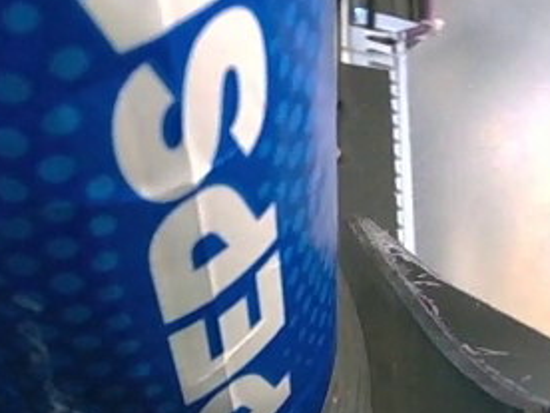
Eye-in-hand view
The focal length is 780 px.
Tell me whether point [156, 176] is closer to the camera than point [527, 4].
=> Yes.
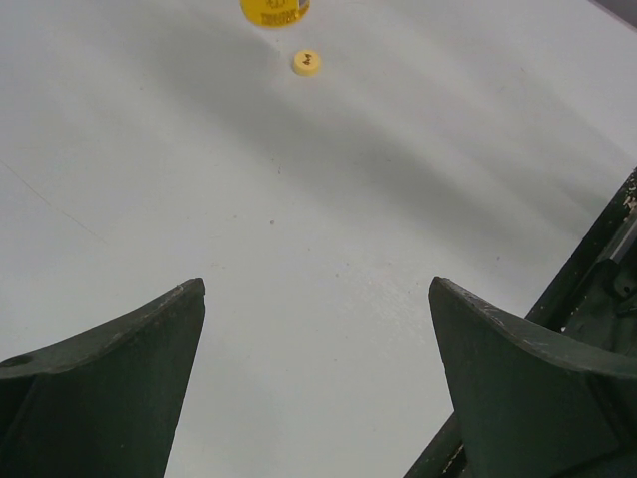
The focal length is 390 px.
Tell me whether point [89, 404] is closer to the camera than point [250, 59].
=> Yes.
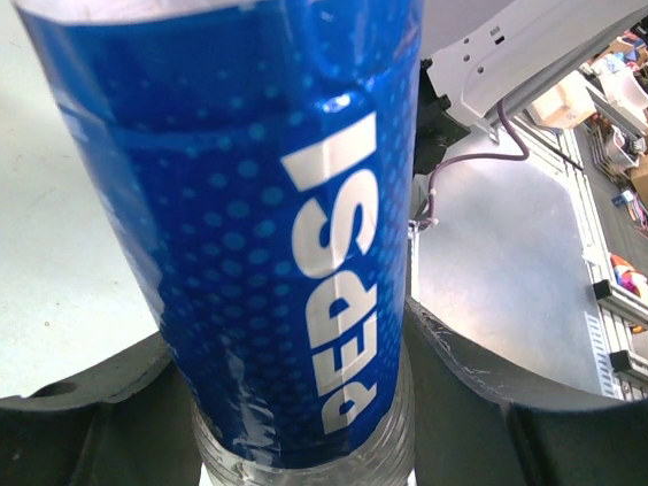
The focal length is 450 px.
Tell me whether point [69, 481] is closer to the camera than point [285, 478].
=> Yes.
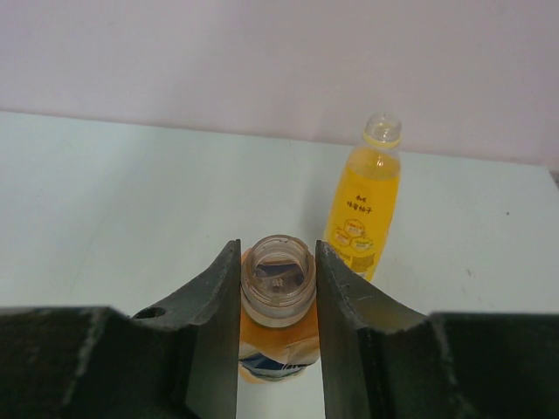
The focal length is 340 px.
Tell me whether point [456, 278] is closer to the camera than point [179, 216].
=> Yes.
